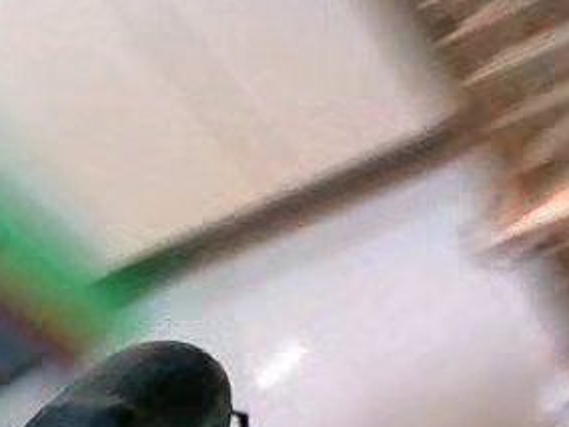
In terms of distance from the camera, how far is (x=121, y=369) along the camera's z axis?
0.09m

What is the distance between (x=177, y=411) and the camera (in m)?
0.09

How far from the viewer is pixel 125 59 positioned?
3.014 ft

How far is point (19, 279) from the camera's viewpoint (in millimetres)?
1070

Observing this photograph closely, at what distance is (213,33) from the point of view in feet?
2.93

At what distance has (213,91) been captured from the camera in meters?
0.94

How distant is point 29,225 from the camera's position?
1.09 metres

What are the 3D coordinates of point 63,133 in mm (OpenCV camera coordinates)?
(-243, -87, 988)

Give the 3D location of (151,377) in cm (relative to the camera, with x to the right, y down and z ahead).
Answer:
(-1.3, 1.7, 8.5)

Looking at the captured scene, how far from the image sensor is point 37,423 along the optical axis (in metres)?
0.08

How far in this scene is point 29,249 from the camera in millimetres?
1081
